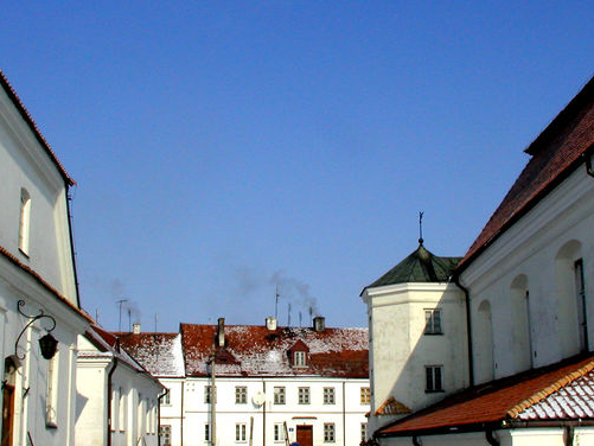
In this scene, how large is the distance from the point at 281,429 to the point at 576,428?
43.4 m

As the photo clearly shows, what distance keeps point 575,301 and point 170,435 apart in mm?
39705

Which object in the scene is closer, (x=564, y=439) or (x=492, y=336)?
(x=564, y=439)

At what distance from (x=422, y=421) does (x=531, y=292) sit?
493 centimetres

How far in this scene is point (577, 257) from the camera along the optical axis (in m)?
18.9

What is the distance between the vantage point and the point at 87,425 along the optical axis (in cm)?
2604

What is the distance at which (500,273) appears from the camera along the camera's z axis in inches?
964

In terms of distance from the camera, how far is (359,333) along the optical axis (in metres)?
61.4

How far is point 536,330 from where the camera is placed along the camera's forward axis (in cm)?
2095

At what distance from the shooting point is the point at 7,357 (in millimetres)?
15681

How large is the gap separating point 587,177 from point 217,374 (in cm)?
4201

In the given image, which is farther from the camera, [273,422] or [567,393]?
[273,422]

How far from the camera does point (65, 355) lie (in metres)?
20.1

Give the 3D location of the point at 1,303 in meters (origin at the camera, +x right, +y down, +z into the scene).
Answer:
(-5.45, 1.48, 15.24)

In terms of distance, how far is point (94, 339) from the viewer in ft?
93.0

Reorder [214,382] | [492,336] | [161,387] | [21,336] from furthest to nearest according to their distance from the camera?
1. [214,382]
2. [161,387]
3. [492,336]
4. [21,336]

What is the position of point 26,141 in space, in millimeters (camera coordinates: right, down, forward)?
(-5797, -1739, 17838)

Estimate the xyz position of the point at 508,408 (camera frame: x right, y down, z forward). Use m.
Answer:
(3.80, 3.35, 15.06)

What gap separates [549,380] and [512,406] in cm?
175

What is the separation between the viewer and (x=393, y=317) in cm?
3063

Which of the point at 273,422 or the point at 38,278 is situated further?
the point at 273,422

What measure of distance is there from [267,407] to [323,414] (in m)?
3.87

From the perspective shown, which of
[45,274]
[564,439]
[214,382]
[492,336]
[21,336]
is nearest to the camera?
[564,439]
